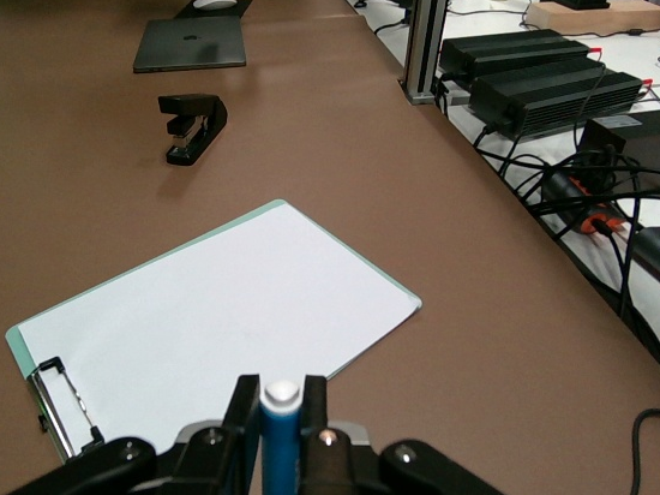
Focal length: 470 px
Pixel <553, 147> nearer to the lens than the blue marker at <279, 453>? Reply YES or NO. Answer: NO
